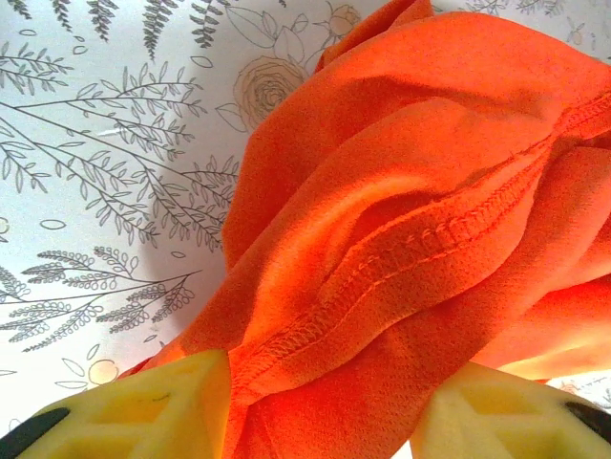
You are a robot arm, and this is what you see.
Measured from the camera, the stitched hem at (410, 251) is 3 inches away.
When the spot at (65, 257) and the spot at (544, 397) are compared by camera distance, the farther is the spot at (65, 257).
The camera sees the spot at (129, 193) at a depth of 6 inches.
Looking through the camera, the spot at (43, 76) is about 5 inches away.
The camera's distance to the spot at (277, 40) comes out to 7 inches.
The range from the camera to the spot at (130, 179) is 6 inches.
